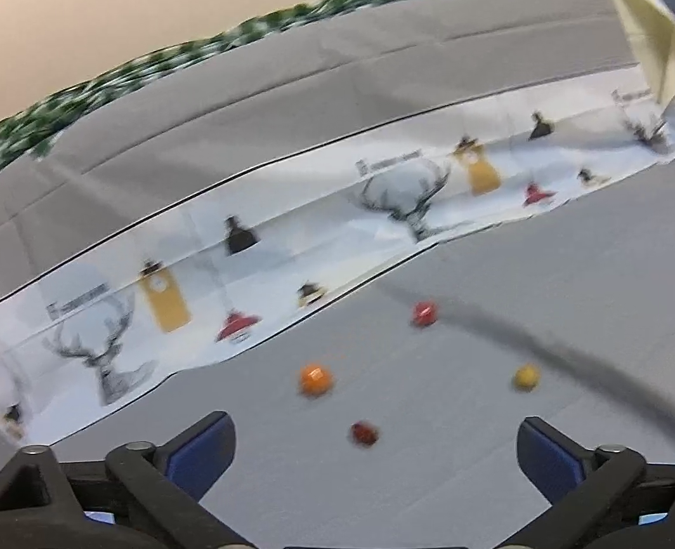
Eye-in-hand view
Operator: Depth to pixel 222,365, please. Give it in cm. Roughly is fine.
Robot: The depth is 71 cm.
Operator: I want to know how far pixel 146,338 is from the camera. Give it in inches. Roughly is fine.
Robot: Around 31 in.
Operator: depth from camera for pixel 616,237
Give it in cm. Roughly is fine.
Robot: It's roughly 66 cm from the lens.
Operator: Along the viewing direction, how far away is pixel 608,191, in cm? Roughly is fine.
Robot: Estimated at 80 cm.
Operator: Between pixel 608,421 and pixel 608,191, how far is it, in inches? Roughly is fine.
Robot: Somewhere around 22 in.
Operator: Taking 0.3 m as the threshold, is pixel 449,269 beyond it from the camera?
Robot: yes
